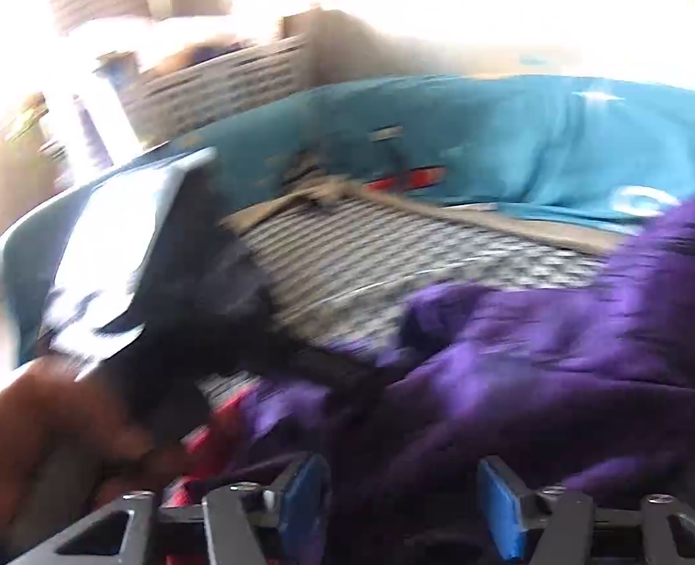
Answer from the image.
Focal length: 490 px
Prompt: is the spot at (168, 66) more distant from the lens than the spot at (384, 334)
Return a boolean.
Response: true

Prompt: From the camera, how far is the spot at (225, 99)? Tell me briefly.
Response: About 0.801m from the camera.

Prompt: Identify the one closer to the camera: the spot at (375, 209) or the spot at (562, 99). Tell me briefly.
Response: The spot at (562, 99) is closer to the camera.

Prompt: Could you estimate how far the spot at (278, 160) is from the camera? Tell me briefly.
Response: Around 0.803m.

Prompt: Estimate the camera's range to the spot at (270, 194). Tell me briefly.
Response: Approximately 0.809m.

